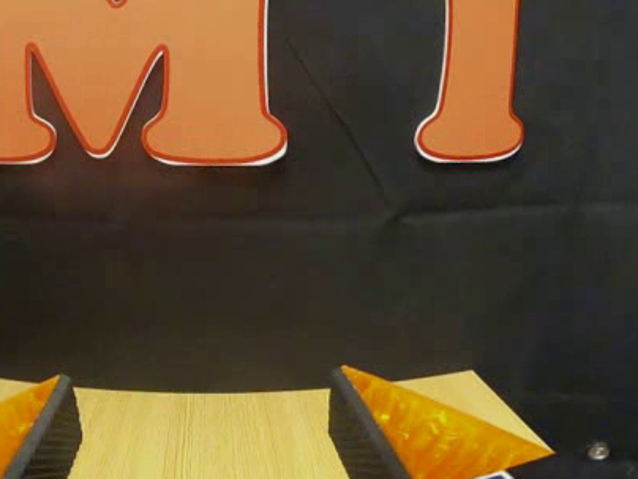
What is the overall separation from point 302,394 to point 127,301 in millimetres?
283

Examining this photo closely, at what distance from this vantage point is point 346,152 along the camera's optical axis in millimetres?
545

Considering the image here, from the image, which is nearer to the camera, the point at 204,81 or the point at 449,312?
the point at 204,81

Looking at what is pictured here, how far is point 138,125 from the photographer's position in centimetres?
47.8

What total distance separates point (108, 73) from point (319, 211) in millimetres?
283

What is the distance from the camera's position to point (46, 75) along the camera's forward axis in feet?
1.410

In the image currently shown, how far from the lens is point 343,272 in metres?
0.605

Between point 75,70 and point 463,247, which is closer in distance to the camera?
point 75,70

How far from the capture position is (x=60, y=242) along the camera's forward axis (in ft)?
1.691

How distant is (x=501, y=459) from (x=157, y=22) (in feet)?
1.609

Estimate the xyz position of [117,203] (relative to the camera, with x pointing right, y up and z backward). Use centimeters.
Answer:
(-21.5, 4.1, -51.0)

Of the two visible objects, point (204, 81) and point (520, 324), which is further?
point (520, 324)

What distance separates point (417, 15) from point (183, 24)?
0.257m

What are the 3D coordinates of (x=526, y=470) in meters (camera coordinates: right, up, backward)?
(0.046, -0.055, -0.090)

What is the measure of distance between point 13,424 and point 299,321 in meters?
0.520

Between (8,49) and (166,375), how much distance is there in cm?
48.8

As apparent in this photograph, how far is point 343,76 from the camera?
0.511 m

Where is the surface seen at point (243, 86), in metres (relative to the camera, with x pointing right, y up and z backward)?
(-0.072, 0.175, -0.485)

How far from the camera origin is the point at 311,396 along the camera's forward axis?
2.220 feet

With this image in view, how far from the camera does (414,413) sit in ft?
0.427

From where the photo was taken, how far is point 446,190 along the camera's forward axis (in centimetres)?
59.0
